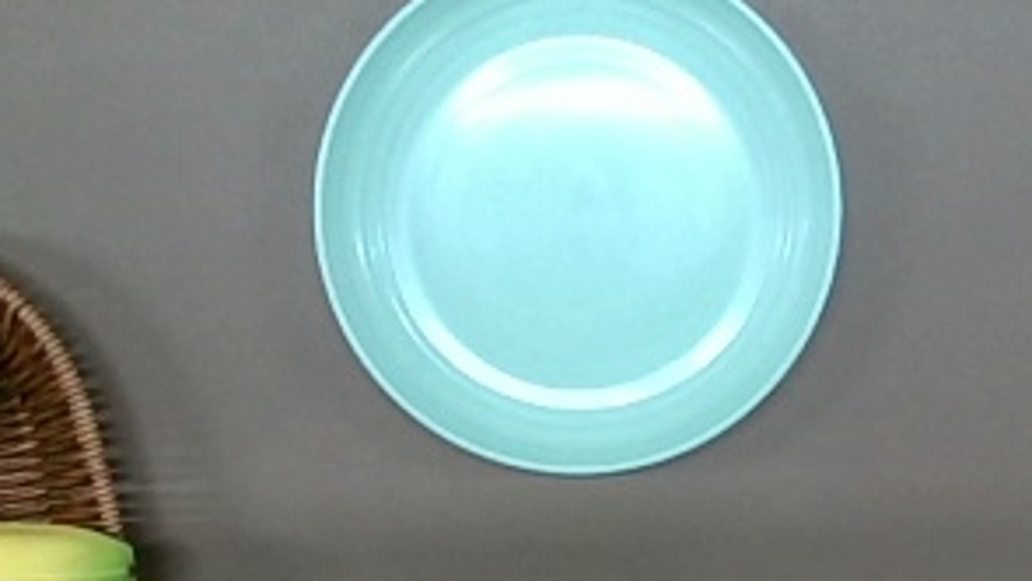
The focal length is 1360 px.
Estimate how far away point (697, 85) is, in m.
0.52
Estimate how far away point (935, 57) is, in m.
0.52
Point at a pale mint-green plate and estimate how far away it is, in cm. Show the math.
Location: (575, 173)
Edges: (316, 210), (841, 210)
Apparent size = 841 - 316 = 525 px
Actual size ≈ 19.7 cm
Distance = focal length · actual size / apparent size = 1360 · 19.7 / 525 = 51.0 cm
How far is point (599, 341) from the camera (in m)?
0.53
